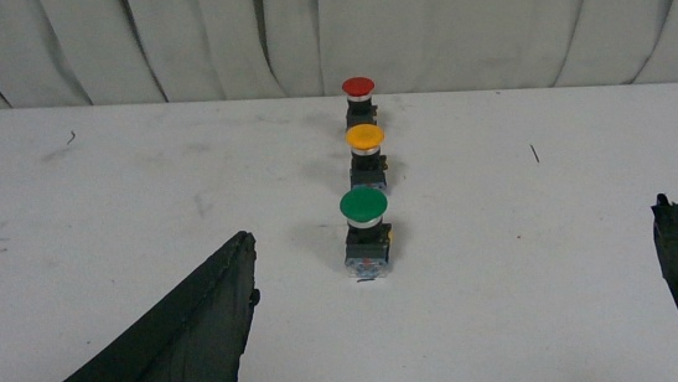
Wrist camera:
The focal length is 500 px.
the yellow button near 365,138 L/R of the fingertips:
Left.
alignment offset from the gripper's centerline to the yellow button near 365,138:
Left 0.041 m / down 0.185 m.
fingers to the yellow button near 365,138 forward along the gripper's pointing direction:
0.335 m.
